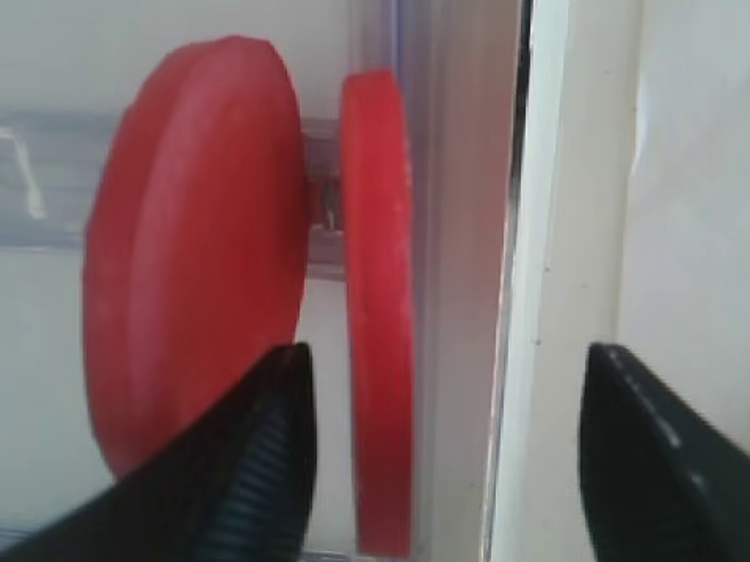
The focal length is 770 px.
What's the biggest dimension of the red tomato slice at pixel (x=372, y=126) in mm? 72 millimetres
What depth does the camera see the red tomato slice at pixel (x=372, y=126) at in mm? 107 millimetres
